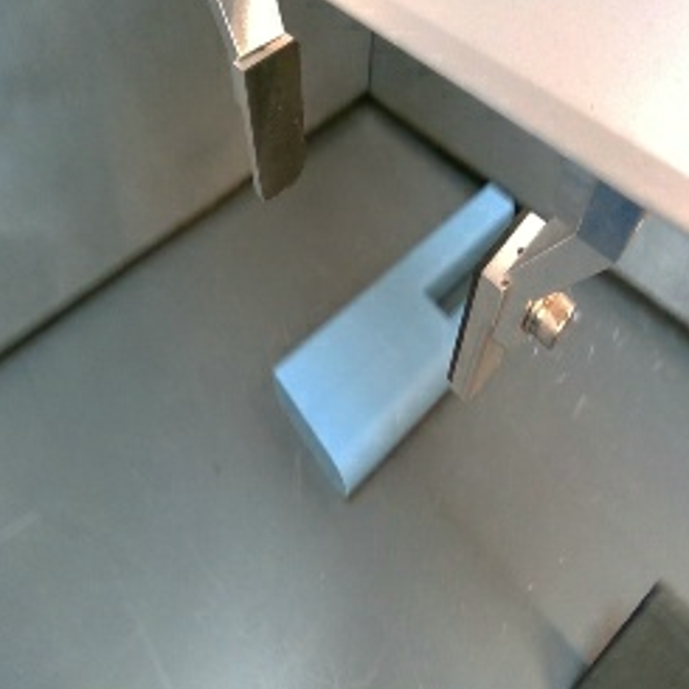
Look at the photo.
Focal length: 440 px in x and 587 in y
I want to know how far the surface at (518, 324) is from the camera. Roughly is fine. Use a full sentence. -> In camera coordinates, the surface at (518, 324) has a depth of 11 cm.
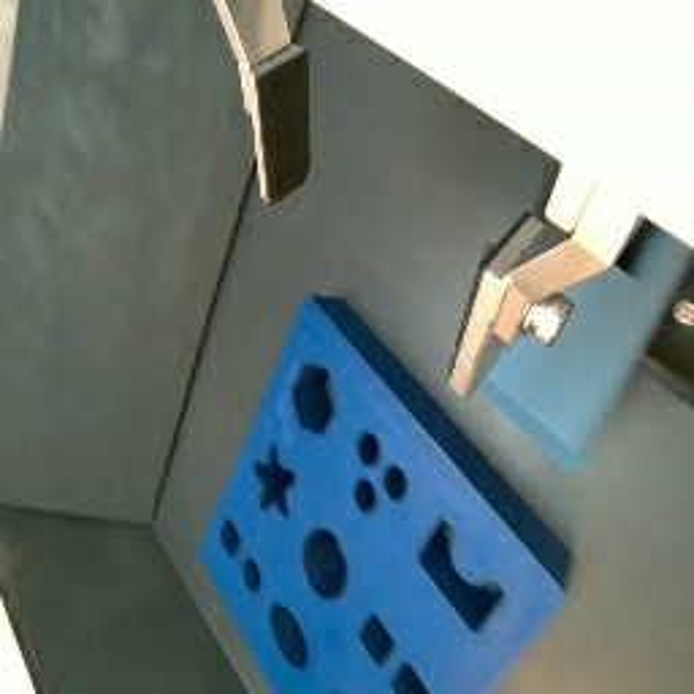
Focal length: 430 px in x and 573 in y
I want to know how far the surface at (155, 367) is from the camera. Roughly is fine. Use a full sentence. -> In camera coordinates, the surface at (155, 367) has a depth of 47 cm.
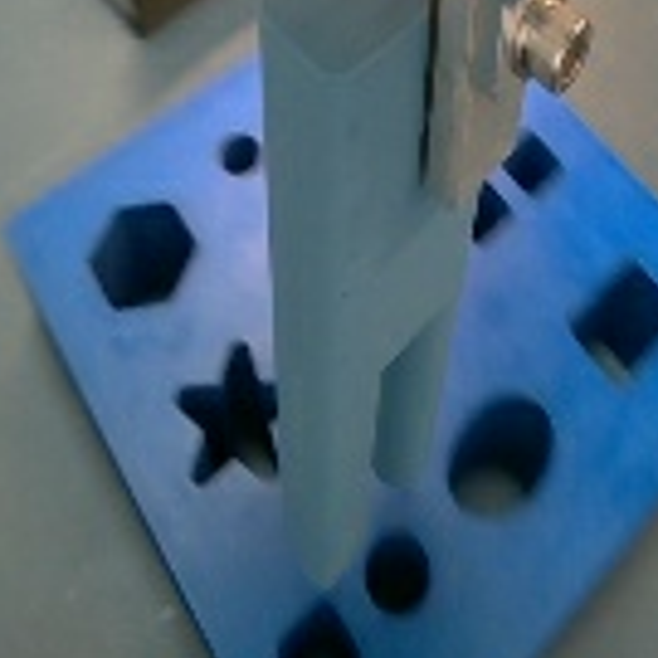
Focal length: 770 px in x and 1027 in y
I want to know how far the surface at (143, 119) is from the camera. Roughly is fine. Use a full sentence. -> In camera coordinates, the surface at (143, 119) has a depth of 41 cm.
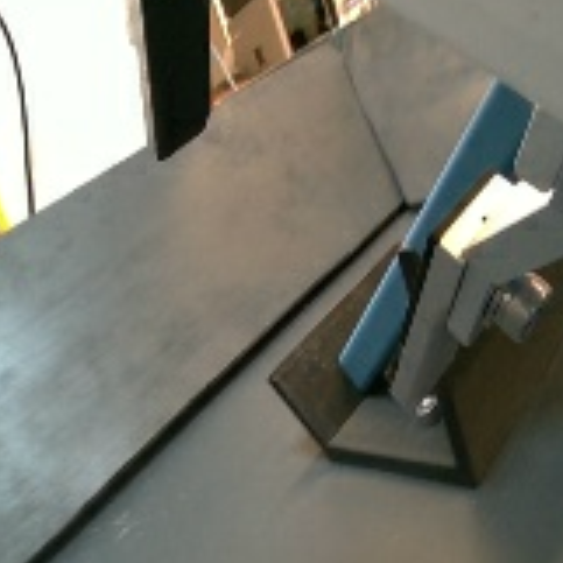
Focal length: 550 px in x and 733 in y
I want to know how far the surface at (96, 246) is from the camera. Roughly is fine. Use a full sentence. -> In camera coordinates, the surface at (96, 246) has a depth of 45 cm.
